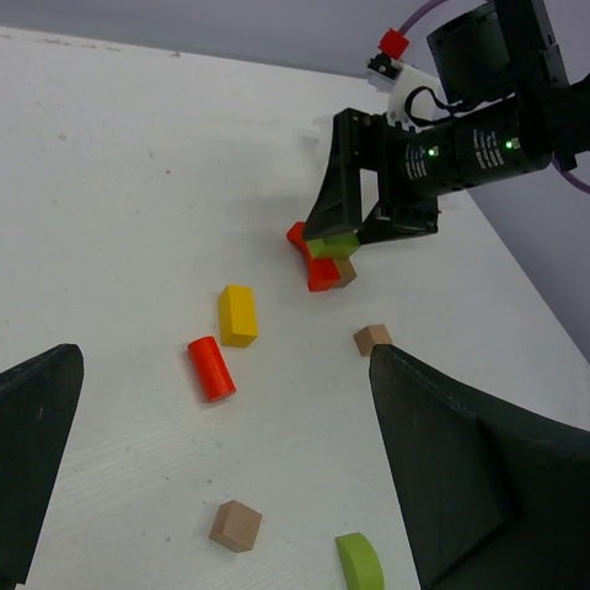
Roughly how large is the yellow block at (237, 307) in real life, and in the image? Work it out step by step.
Physical size ≈ 5.7 cm
Edges: (236, 285), (239, 346)
Size in the image = √((239 − 236)² + (346 − 285)²) = 61 px
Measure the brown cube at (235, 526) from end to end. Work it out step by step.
Physical size ≈ 3.1 cm
Edges: (226, 547), (246, 506)
Size in the image = √((246 − 226)² + (547 − 506)²) = 46 px
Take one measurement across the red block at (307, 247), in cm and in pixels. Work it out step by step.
Physical size ≈ 8.3 cm
Edges: (295, 223), (328, 289)
Size in the image = √((328 − 295)² + (289 − 223)²) = 74 px
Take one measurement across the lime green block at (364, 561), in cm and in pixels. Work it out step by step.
Physical size ≈ 2.9 cm
Edges: (343, 567), (378, 558)
Size in the image = √((378 − 343)² + (567 − 558)²) = 36 px
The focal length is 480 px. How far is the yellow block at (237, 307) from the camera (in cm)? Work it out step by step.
Depth = focal length × physical size ÷ size in the image = 480 × 5.7 ÷ 61 = 44.9 cm
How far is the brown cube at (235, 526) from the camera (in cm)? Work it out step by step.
Depth = focal length × physical size ÷ size in the image = 480 × 3.1 ÷ 46 = 32.3 cm
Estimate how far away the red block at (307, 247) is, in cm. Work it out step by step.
Depth = focal length × physical size ÷ size in the image = 480 × 8.3 ÷ 74 = 53.8 cm
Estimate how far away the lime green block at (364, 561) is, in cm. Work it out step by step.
Depth = focal length × physical size ÷ size in the image = 480 × 2.9 ÷ 36 = 38.7 cm
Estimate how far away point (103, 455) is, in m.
0.339
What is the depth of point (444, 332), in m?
0.588
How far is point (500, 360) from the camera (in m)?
0.611
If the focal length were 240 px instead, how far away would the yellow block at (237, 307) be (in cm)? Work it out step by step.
Depth = focal length × physical size ÷ size in the image = 240 × 5.7 ÷ 61 = 22.4 cm
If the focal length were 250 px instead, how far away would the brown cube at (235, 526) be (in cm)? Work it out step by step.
Depth = focal length × physical size ÷ size in the image = 250 × 3.1 ÷ 46 = 16.8 cm
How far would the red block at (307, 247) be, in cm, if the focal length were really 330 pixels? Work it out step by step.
Depth = focal length × physical size ÷ size in the image = 330 × 8.3 ÷ 74 = 37.0 cm
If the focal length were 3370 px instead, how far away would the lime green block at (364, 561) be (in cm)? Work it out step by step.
Depth = focal length × physical size ÷ size in the image = 3370 × 2.9 ÷ 36 = 271.5 cm
